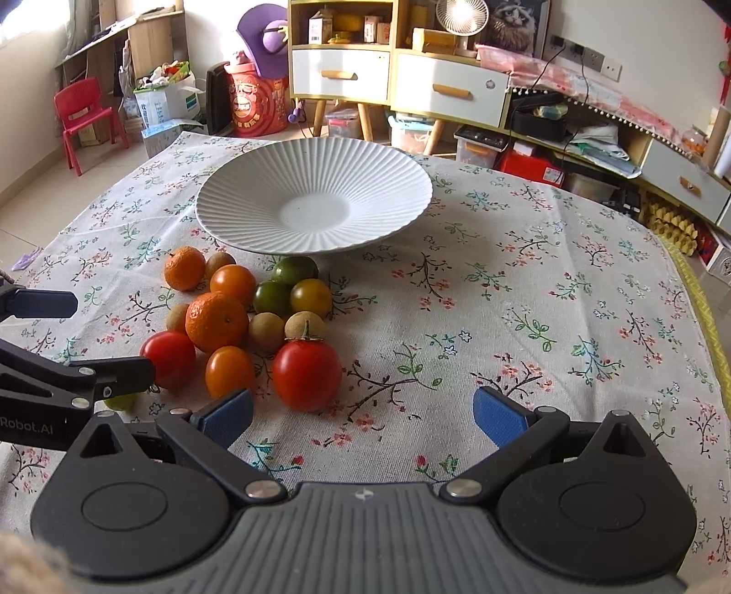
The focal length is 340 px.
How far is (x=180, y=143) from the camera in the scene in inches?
18.01

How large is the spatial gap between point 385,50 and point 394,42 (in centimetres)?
4.1

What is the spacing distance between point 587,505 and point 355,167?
0.35 metres

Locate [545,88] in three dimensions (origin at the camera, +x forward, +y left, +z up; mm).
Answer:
(777, -569, 692)

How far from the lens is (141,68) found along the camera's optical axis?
108.1 centimetres

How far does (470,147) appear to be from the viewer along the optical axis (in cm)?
105.5

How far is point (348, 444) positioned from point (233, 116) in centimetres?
150.2

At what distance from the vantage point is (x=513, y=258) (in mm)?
281

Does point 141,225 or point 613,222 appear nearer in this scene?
point 141,225

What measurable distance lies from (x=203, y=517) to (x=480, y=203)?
1.206 feet

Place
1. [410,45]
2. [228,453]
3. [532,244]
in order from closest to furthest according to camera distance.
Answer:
[228,453], [532,244], [410,45]

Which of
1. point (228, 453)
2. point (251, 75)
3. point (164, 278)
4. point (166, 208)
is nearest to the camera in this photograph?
point (228, 453)

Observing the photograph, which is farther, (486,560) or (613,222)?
(613,222)

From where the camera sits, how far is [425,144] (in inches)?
44.25

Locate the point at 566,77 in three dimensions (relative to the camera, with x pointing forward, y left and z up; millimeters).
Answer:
(754, -657, 751)

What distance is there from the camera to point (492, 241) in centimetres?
29.6

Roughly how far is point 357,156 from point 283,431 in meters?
0.28

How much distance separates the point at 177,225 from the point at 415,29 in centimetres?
101.7

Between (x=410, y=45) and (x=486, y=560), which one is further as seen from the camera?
(x=410, y=45)

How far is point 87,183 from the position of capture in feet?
3.63

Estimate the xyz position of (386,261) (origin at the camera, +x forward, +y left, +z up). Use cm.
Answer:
(26.9, -1.9, 3.9)

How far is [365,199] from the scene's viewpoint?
1.015 feet

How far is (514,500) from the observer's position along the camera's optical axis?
4.9 centimetres
